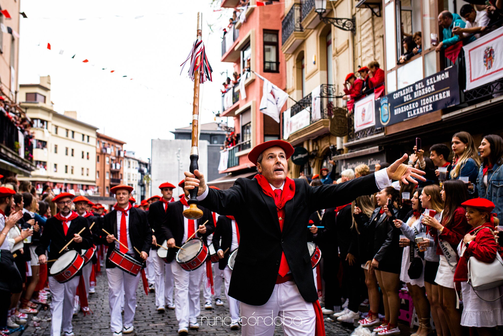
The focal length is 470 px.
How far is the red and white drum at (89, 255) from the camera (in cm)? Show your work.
Opposite edges: (81, 255), (96, 248)
Real size ~ 28.0 cm
Size in pixels = sqrt((96 - 81)**2 + (255 - 248)**2) = 17 px
Depth = focal length * real size / size in pixels = 470 * 28.0 / 17 = 774.1 cm
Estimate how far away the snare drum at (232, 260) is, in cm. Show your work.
Opposite edges: (236, 248), (231, 269)
Real size ~ 34.0 cm
Size in pixels = sqrt((236 - 231)**2 + (269 - 248)**2) = 22 px
Depth = focal length * real size / size in pixels = 470 * 34.0 / 22 = 726.4 cm
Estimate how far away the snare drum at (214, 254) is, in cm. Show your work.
Opposite edges: (210, 243), (215, 262)
Real size ~ 38.8 cm
Size in pixels = sqrt((215 - 210)**2 + (262 - 243)**2) = 20 px
Depth = focal length * real size / size in pixels = 470 * 38.8 / 20 = 911.8 cm
